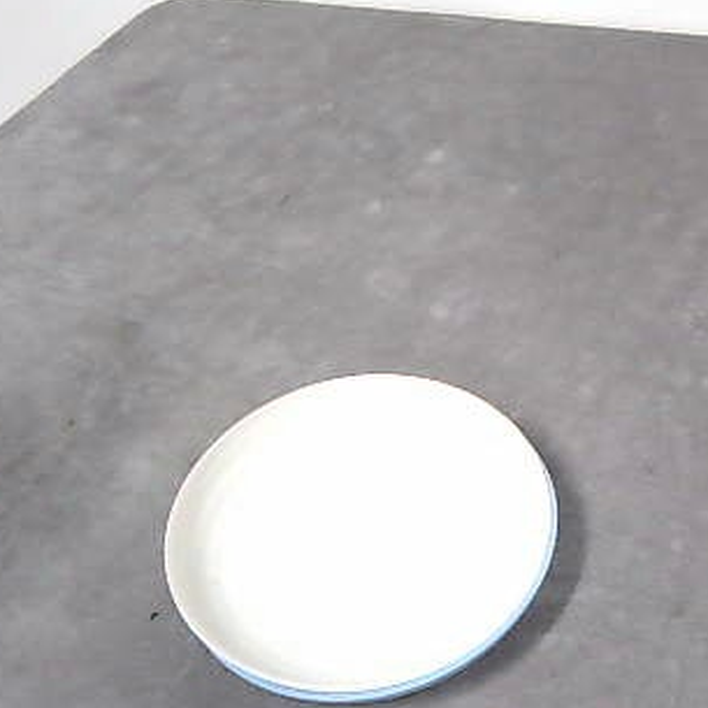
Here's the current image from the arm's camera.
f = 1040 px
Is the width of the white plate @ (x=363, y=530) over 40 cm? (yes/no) no
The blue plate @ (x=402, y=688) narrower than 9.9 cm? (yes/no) no
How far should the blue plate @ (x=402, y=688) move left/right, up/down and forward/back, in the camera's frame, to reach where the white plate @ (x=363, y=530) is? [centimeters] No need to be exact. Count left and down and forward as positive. [3, -7, 7]
